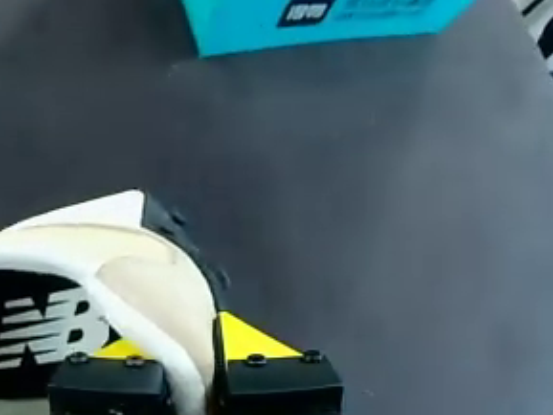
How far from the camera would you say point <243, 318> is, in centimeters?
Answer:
37.6
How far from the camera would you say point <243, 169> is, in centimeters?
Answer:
40.2
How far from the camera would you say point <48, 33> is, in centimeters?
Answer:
36.1
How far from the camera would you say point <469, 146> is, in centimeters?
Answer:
50.6
